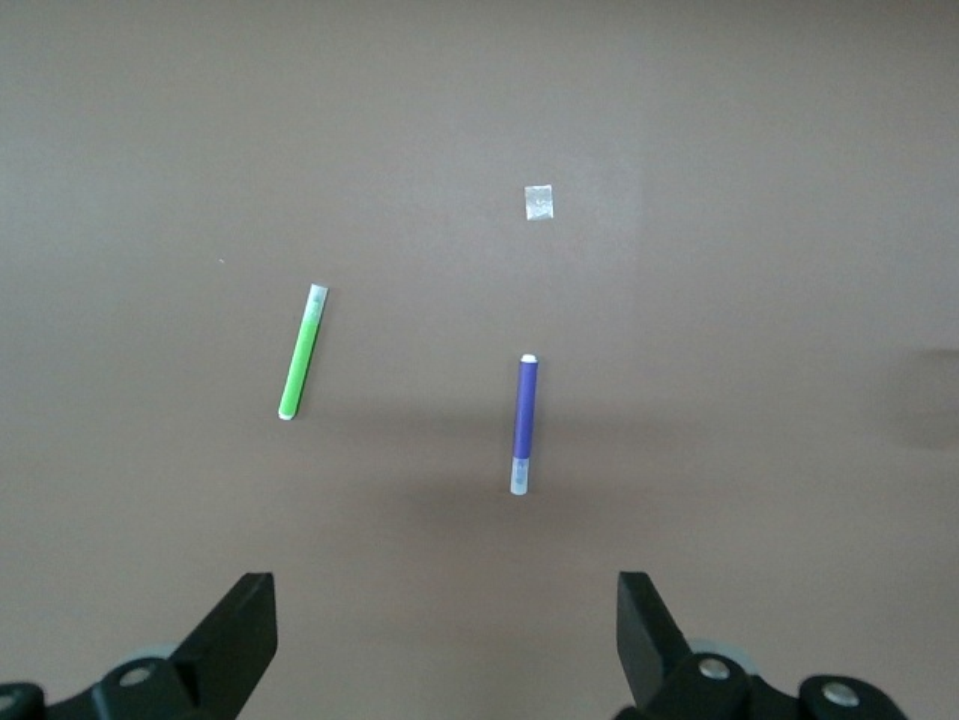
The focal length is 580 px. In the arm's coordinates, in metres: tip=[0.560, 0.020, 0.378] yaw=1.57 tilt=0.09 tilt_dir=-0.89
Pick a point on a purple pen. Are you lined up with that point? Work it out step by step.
Purple pen: pixel (528, 363)
Where the gripper would land: (502, 373)
Offset right in the picture ≈ 0.024 m
Offset up in the picture ≈ 0.010 m
Picture right, in the arm's axes = (cos(yaw), sin(yaw)) = (cos(1.57), sin(1.57)) = (0.001, 1.000)
Picture up, in the arm's axes = (-sin(yaw), cos(yaw)) = (-1.000, 0.001)
Move = offset right · picture right + offset up · picture up = 0.024 · (0.001, 1.000) + 0.010 · (-1.000, 0.001) = (-0.010, 0.024) m
New position = tip + move = (0.560, 0.020) + (-0.010, 0.024) = (0.550, 0.044) m
Length of the move = √((-0.010)² + 0.024²) = 0.026 m
Lined up (within 0.02 m)? 0.026 ≥ 0.02, so no
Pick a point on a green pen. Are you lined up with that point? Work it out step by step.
Green pen: pixel (318, 293)
Where the gripper would land: (502, 373)
Offset right in the picture ≈ -0.168 m
Offset up in the picture ≈ 0.078 m
Picture right, in the arm's axes = (cos(yaw), sin(yaw)) = (cos(1.57), sin(1.57)) = (0.001, 1.000)
Picture up, in the arm's axes = (-sin(yaw), cos(yaw)) = (-1.000, 0.001)
Move = offset right · picture right + offset up · picture up = -0.168 · (0.001, 1.000) + 0.078 · (-1.000, 0.001) = (-0.078, -0.168) m
New position = tip + move = (0.560, 0.020) + (-0.078, -0.168) = (0.482, -0.148) m
Length of the move = √((-0.078)² + (-0.168)²) = 0.185 m
Lined up (within 0.02 m)? 0.185 ≥ 0.02, so no
